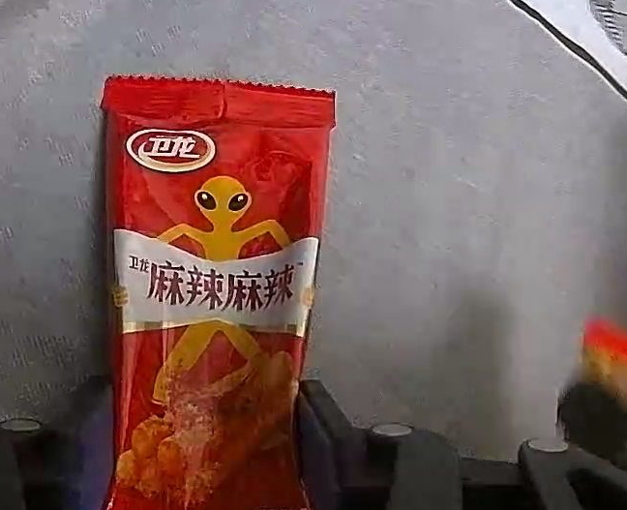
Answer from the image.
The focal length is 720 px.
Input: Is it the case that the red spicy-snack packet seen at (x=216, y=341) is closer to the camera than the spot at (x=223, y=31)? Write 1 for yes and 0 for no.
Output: 1
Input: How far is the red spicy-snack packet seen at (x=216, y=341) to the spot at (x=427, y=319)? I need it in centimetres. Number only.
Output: 8.6
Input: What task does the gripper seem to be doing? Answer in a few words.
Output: picking up or placing a snack packet
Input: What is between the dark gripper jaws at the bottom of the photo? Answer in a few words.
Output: a red snack packet
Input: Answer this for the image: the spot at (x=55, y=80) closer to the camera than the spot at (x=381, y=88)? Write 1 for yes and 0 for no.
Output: 1
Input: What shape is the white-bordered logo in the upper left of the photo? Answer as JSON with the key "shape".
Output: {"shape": "oval"}
